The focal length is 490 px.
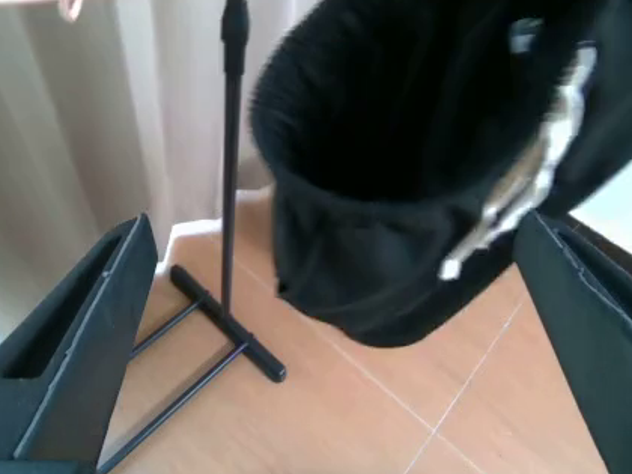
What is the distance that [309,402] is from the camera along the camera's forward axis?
1.103 m

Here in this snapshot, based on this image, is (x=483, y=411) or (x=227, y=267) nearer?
(x=227, y=267)

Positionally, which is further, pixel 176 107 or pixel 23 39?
pixel 176 107

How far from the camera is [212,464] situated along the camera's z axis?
99.3 cm

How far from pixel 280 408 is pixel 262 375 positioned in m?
0.087

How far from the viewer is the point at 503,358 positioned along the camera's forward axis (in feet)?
4.089

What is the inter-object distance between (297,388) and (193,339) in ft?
0.888

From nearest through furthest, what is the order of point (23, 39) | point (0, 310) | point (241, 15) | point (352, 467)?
point (241, 15) → point (23, 39) → point (0, 310) → point (352, 467)

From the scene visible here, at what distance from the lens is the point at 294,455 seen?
3.383ft

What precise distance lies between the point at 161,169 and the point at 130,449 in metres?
0.575

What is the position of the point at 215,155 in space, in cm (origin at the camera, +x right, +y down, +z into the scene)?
(-23.2, -18.8, 114.0)

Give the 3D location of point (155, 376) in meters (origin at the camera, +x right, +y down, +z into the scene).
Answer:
(-0.359, 0.314, 1.080)

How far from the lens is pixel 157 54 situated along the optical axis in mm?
900

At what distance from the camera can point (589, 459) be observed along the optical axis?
1.121 metres

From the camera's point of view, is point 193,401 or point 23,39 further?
point 193,401

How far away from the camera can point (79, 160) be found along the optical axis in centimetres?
90.6

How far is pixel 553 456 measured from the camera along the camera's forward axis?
1.112m

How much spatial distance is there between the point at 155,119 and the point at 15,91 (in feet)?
0.792

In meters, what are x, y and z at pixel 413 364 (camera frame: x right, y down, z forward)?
(0.238, 0.314, 1.200)

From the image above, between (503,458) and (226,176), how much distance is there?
87.9 cm

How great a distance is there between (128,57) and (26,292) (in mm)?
532

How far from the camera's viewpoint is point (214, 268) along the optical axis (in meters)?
1.289

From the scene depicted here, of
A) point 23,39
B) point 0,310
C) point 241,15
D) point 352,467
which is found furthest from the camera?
point 352,467
